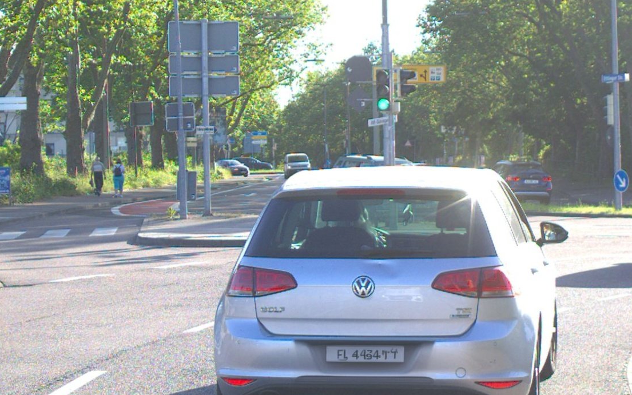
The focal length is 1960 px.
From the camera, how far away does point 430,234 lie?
33.0 ft

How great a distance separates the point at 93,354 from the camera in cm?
1496

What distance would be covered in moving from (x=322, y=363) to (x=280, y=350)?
229mm

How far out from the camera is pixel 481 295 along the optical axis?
9845mm

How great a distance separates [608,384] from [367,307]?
3861 mm

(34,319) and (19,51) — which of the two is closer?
(34,319)

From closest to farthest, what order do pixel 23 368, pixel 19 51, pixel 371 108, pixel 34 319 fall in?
pixel 23 368 < pixel 34 319 < pixel 371 108 < pixel 19 51

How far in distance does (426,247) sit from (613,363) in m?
4.86

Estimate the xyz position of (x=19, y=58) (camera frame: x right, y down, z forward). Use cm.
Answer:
(-1064, -497, 6999)

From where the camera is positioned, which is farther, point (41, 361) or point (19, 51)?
point (19, 51)

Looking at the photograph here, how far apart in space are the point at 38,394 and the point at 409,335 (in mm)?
3567

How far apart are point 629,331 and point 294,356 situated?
745 cm

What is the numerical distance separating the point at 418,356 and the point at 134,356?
211 inches

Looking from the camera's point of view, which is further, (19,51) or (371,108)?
(19,51)

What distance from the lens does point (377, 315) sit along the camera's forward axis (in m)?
9.75

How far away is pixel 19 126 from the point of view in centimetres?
7066

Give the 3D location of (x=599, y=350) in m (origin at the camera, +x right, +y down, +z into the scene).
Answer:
(2.16, 1.16, 15.08)

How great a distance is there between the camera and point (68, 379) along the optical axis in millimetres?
13265

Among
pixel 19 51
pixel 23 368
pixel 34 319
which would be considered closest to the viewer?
pixel 23 368

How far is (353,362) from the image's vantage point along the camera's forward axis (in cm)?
972

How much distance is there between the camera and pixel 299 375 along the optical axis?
9773mm

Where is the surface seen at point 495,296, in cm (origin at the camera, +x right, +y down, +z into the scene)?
(90, 49, 984)

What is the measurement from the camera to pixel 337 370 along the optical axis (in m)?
9.75
